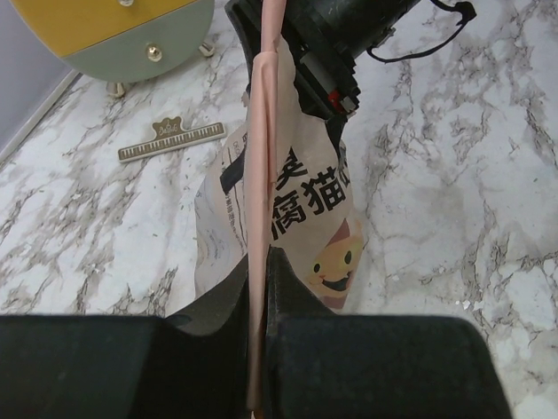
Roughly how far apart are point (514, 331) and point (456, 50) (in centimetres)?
38.1

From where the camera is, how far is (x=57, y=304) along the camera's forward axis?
0.384 m

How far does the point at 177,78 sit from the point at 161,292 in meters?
0.336

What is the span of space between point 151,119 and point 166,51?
0.099 meters

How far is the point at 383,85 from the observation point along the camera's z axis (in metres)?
0.472

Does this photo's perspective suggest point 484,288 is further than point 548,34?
No

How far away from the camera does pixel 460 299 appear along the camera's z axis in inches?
12.92

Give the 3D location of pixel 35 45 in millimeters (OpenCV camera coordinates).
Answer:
(-378, -253, 538)

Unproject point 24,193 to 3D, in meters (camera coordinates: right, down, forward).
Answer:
(-0.346, -0.021, 0.471)

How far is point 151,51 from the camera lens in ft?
1.568

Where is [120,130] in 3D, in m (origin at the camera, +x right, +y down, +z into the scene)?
(-0.229, -0.113, 0.502)

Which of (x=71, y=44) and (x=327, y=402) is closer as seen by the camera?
(x=327, y=402)

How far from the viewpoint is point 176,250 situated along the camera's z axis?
396 millimetres

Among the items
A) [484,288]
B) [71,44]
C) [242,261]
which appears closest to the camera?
[242,261]

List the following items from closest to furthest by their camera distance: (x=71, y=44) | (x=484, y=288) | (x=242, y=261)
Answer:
(x=242, y=261) < (x=484, y=288) < (x=71, y=44)

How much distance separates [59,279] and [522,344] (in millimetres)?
481

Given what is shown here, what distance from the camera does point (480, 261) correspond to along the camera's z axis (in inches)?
13.49

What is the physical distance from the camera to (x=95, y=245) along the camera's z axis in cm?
41.4

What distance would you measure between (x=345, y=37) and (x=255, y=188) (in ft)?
0.474

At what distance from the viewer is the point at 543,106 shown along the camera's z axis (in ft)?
1.377

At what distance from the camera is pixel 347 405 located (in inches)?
1.12

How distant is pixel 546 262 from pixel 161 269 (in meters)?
0.395

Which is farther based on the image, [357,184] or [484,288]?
[357,184]
